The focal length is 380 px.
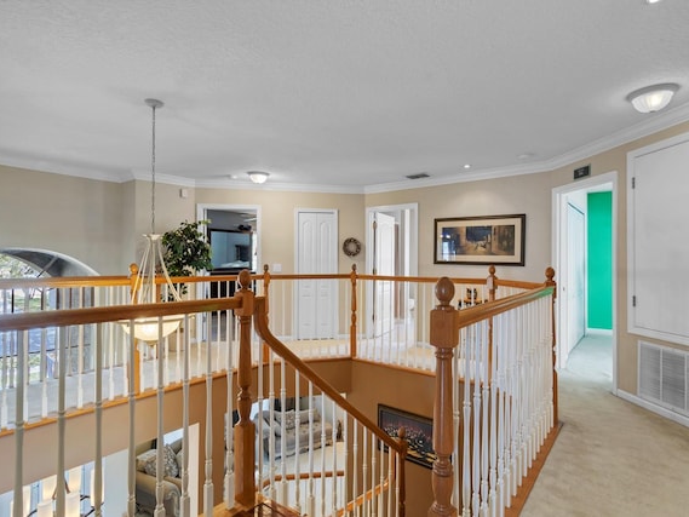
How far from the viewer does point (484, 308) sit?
4.97 ft

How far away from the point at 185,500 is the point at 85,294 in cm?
340

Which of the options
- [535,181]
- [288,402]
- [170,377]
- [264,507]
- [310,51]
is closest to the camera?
[264,507]

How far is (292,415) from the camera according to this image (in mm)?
6916

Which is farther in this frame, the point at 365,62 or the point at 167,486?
the point at 167,486

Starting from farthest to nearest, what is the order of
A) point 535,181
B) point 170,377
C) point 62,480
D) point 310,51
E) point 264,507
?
point 535,181 > point 170,377 > point 310,51 > point 264,507 > point 62,480

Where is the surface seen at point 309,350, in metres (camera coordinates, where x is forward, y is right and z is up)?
(4.96, -0.45, -1.21)

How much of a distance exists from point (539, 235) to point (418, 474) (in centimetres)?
318

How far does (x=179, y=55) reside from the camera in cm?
228

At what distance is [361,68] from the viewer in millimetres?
2396

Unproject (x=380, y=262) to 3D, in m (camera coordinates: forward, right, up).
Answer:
(6.23, 0.61, -0.06)

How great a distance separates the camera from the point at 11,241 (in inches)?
180

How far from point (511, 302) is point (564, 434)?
1.66 metres

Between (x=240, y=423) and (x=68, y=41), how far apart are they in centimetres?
225

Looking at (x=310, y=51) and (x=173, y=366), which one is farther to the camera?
(x=173, y=366)

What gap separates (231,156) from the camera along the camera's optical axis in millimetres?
4532

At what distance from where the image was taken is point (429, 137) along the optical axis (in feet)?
12.2

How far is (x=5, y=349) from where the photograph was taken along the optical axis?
9.08ft

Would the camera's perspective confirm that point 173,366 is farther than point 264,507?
Yes

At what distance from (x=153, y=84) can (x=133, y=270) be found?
67.2 inches

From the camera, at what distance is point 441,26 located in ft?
6.38

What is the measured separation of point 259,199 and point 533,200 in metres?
3.98

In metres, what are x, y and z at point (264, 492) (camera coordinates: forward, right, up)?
(2.06, -0.43, -1.27)
